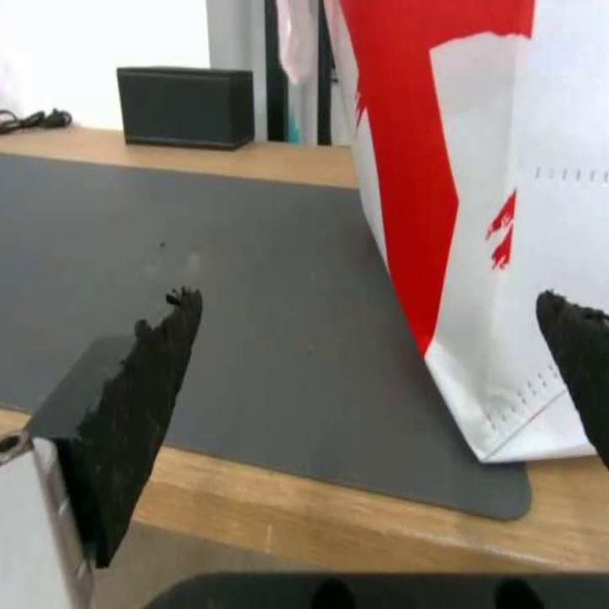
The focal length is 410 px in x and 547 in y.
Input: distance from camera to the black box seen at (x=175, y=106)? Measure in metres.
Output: 0.706 metres
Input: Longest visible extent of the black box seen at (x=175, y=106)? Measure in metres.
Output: 0.228 metres
